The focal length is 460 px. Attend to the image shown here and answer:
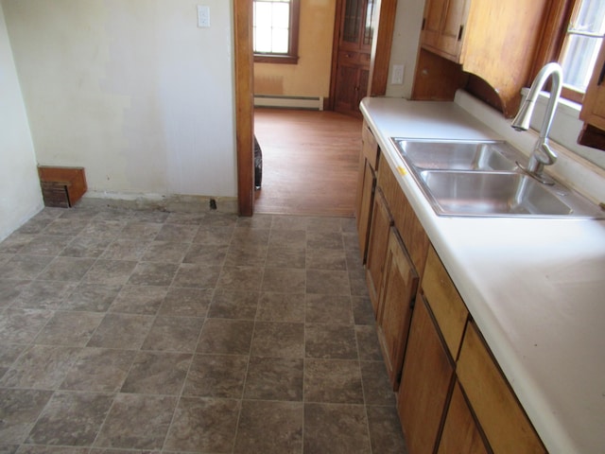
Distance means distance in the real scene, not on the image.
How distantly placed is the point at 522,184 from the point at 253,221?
6.55 feet

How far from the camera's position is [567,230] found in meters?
1.33

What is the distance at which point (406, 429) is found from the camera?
5.17ft

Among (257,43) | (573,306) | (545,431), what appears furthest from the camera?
(257,43)

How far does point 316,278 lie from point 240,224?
2.81 ft

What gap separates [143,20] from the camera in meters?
2.92

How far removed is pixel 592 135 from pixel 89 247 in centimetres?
273

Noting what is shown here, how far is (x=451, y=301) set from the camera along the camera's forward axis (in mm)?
1193

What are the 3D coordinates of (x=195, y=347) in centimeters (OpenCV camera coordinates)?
(-49, 55, 212)

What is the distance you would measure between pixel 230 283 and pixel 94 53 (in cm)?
179

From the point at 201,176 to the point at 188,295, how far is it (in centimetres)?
115

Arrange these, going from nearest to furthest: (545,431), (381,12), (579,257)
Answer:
(545,431) < (579,257) < (381,12)

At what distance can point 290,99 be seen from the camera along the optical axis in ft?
22.1

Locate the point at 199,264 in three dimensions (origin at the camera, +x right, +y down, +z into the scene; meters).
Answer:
(-0.62, 0.23, 2.78)

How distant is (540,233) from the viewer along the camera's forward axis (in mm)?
1303

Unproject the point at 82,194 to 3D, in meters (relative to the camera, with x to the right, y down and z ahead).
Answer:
(-1.61, -0.24, 3.38)

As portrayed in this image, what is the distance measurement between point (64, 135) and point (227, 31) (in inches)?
53.8

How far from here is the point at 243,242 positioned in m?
3.05

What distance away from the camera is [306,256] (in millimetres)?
2910

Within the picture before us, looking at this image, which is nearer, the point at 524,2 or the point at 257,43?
the point at 524,2

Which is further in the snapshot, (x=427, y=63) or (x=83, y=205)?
(x=83, y=205)

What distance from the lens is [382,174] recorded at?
2.19m

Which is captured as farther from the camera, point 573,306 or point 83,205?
point 83,205
